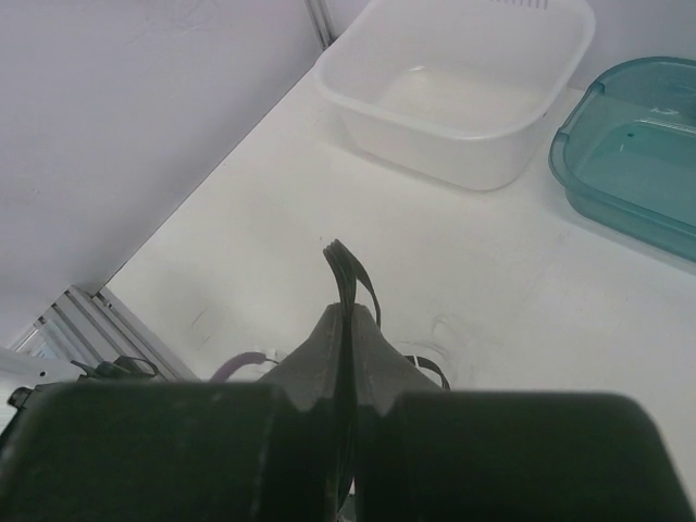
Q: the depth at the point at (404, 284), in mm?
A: Roughly 586 mm from the viewpoint.
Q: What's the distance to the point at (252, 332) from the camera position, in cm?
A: I'd estimate 61.1 cm.
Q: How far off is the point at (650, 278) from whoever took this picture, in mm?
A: I'd say 507 mm.
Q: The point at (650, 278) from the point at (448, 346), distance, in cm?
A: Close to 25.5 cm.
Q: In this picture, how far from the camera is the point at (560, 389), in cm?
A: The point at (560, 389) sits about 47.4 cm away.
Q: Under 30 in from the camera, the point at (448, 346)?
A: Yes.
